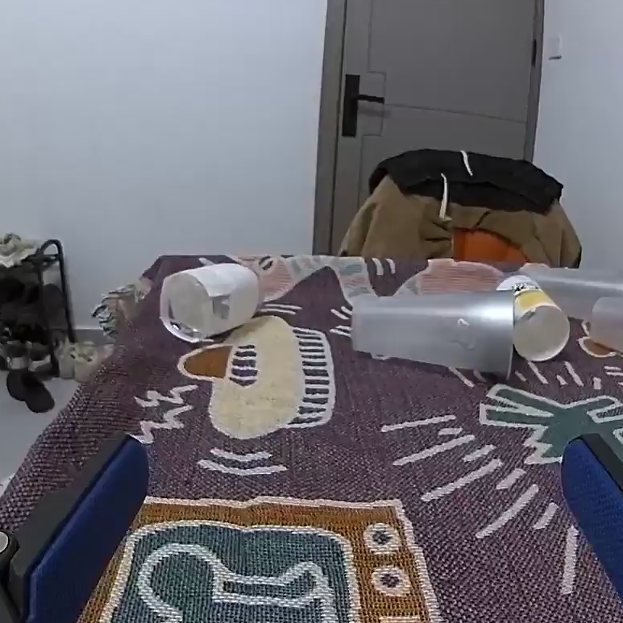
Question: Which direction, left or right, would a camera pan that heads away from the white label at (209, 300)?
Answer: right

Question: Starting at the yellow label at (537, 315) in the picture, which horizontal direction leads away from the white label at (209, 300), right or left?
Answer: right

